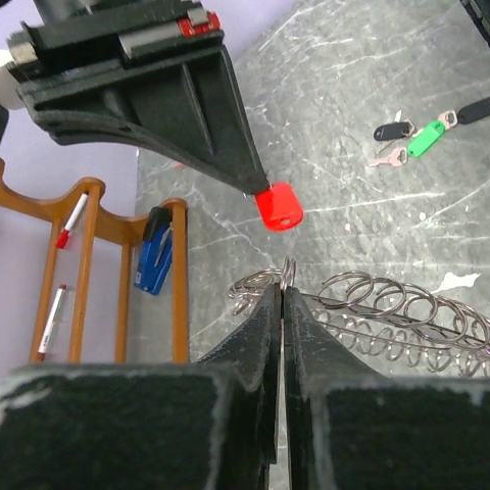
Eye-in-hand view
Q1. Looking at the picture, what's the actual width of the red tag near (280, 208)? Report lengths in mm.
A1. 21 millimetres

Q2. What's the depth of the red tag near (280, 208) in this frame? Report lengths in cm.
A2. 22.1 centimetres

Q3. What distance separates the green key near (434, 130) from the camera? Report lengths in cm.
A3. 45.3 centimetres

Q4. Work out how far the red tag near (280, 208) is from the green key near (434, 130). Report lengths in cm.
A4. 30.8 centimetres

